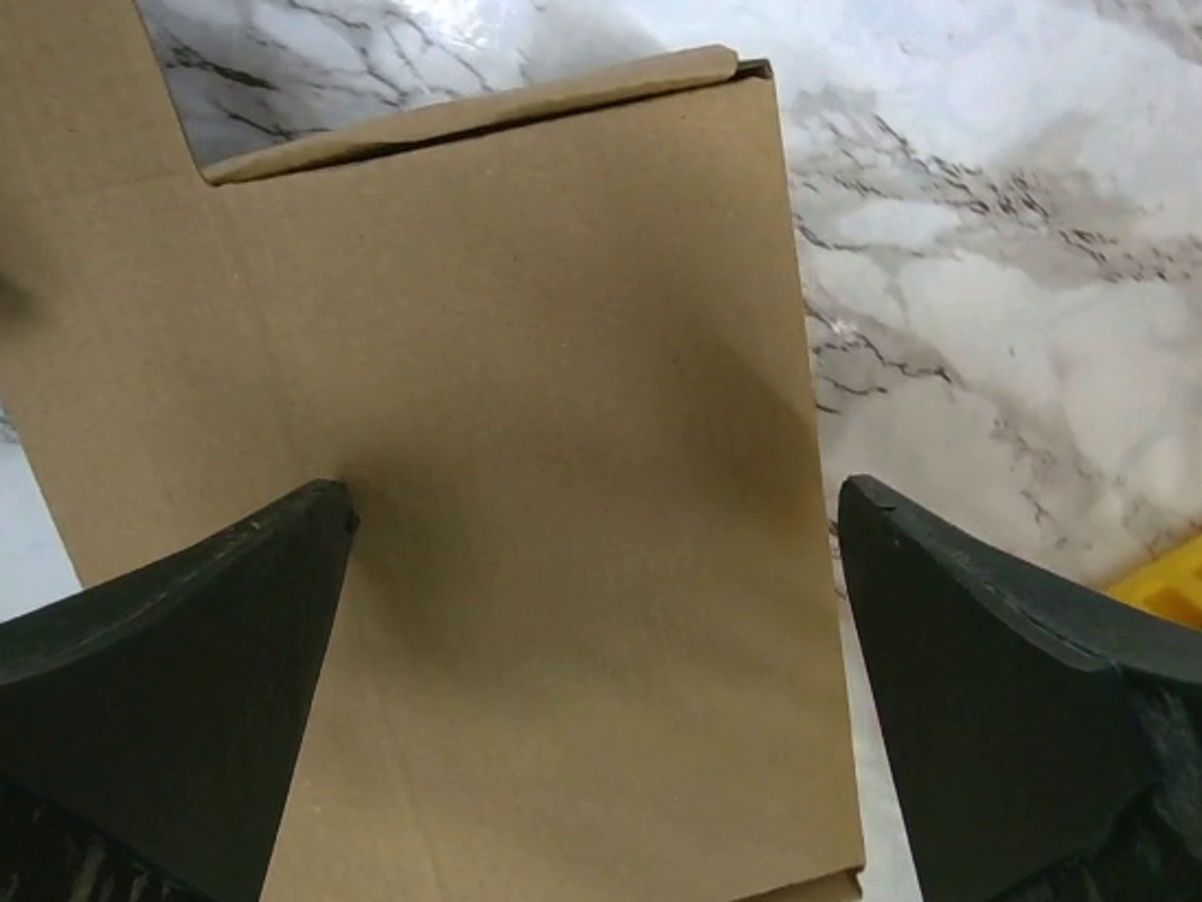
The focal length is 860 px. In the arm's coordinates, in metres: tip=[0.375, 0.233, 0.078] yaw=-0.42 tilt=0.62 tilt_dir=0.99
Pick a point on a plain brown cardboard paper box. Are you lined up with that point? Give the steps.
Plain brown cardboard paper box: at (514, 314)
Spot straight below the gripper: (587, 484)
Gap right in the image ~ -0.012 m
Gap up in the image ~ 0.031 m
Image right, in the arm's axes = (cos(yaw), sin(yaw)) = (cos(-0.42), sin(-0.42)) = (0.913, -0.408)
Image up, in the arm's axes = (-sin(yaw), cos(yaw)) = (0.408, 0.913)
Move = gap right * image right + gap up * image up = -0.012 * (0.913, -0.408) + 0.031 * (0.408, 0.913) = (0.002, 0.033) m
Goal = tip + move = (0.375, 0.233) + (0.002, 0.033) = (0.377, 0.266) m
Length of the move = sqrt(0.002**2 + 0.033**2) = 0.033 m
Lined up (within 0.02 m)? 0.033 >= 0.02, so no
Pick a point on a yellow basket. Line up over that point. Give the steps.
Yellow basket: at (1181, 589)
Spot straight below the gripper: (587, 484)
Gap right in the image ~ 0.151 m
Gap up in the image ~ -0.050 m
Image right, in the arm's axes = (cos(yaw), sin(yaw)) = (cos(-0.42), sin(-0.42)) = (0.913, -0.408)
Image up, in the arm's axes = (-sin(yaw), cos(yaw)) = (0.408, 0.913)
Move = gap right * image right + gap up * image up = 0.151 * (0.913, -0.408) + (-0.050) * (0.408, 0.913) = (0.117, -0.107) m
Goal = tip + move = (0.375, 0.233) + (0.117, -0.107) = (0.492, 0.126) m
Length of the move = sqrt(0.117**2 + (-0.107)**2) = 0.159 m
Already lined up (within 0.02 m)? 0.159 >= 0.02, so no
